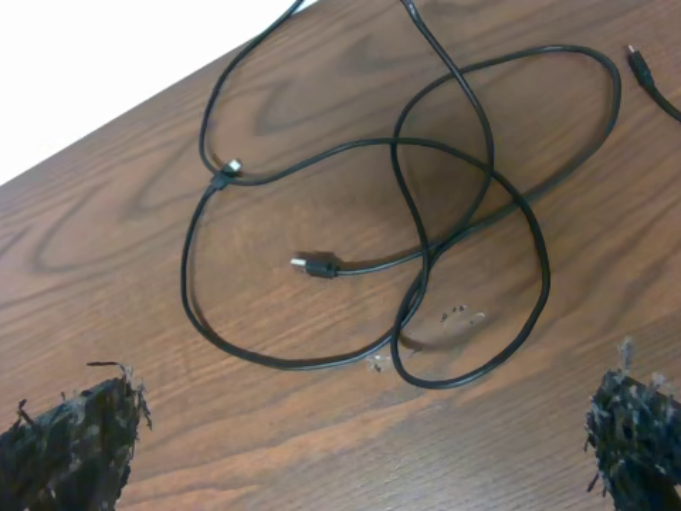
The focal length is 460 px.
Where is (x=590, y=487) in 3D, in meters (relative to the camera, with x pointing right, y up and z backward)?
(0.136, -0.126, -0.245)

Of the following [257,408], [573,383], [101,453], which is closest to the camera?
[101,453]

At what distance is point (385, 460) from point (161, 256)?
0.773 ft

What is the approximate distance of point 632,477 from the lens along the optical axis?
8.2 centimetres

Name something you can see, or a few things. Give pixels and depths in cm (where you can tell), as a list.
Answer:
- cables [413, 212]
- plug [641, 60]: 29.7 cm

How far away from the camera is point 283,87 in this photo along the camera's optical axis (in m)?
0.390

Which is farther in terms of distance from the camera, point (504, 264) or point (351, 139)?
point (351, 139)

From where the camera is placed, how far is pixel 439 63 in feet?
1.150

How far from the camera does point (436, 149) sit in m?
0.330

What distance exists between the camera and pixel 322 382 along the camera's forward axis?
0.308m

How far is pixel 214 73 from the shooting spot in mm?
418

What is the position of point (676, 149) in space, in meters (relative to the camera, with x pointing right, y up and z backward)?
(0.210, 0.066, -0.280)

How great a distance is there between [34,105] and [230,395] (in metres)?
0.305

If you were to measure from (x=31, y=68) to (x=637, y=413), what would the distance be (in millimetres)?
455

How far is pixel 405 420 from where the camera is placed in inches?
11.23

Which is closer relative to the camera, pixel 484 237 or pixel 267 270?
pixel 484 237

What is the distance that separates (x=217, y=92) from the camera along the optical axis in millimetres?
410

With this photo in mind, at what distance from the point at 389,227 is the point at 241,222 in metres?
0.119
